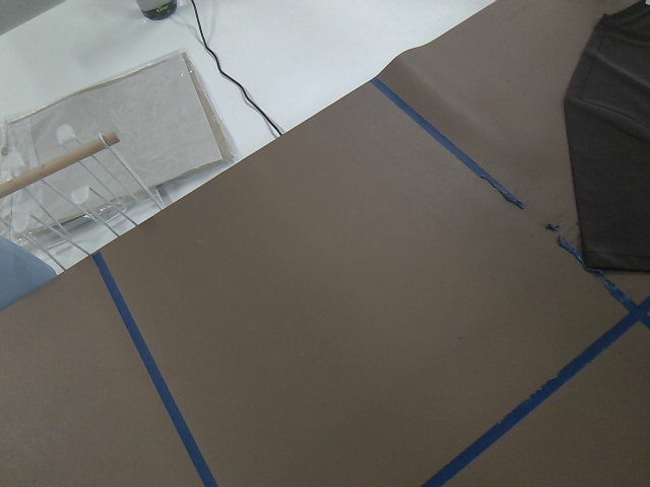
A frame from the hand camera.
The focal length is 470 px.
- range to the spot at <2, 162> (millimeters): 761
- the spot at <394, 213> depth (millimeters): 518
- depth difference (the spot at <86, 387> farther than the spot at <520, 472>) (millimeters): 84
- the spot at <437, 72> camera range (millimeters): 604
